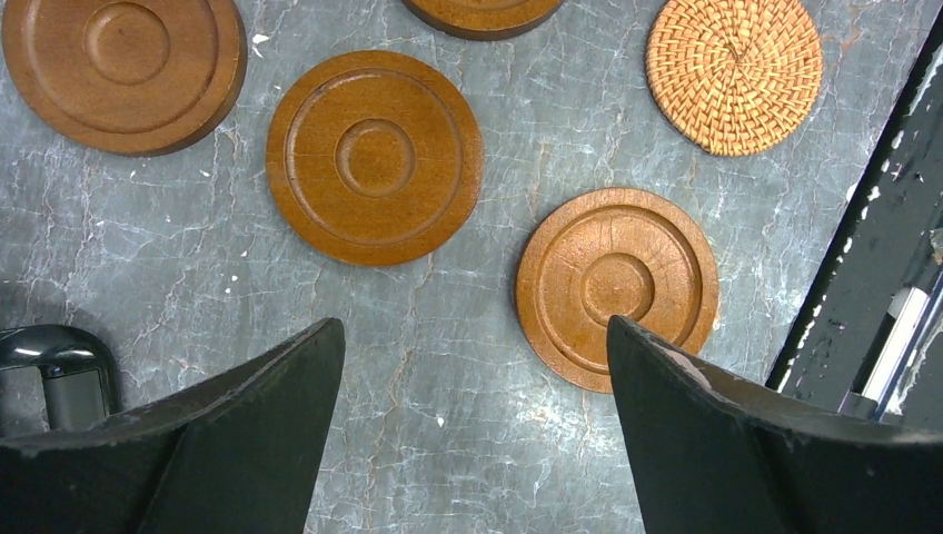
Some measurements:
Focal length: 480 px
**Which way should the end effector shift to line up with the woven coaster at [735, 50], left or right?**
right

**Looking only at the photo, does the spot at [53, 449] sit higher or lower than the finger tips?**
lower

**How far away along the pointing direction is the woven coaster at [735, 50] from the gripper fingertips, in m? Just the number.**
0.174

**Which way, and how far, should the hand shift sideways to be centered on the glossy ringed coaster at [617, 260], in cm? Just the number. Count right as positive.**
7.7

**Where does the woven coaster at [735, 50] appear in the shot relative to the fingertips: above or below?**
above

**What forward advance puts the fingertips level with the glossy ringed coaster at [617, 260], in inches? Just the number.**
3.4

